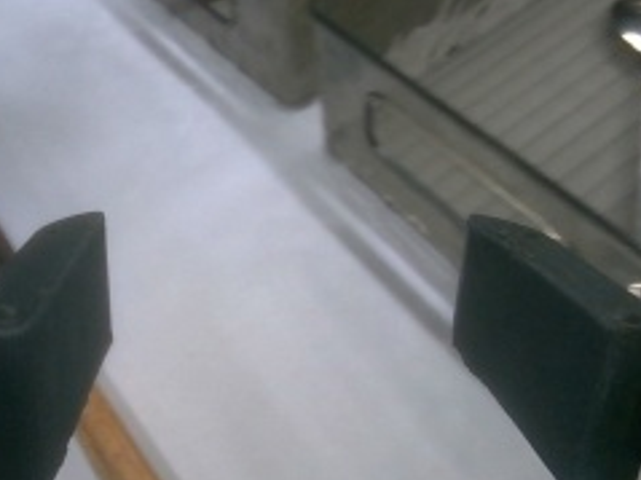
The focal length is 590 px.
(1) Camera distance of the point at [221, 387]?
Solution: Its depth is about 21.0 cm.
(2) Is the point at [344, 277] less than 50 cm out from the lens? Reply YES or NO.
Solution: YES
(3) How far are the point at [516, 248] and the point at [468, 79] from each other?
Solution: About 20.5 cm.
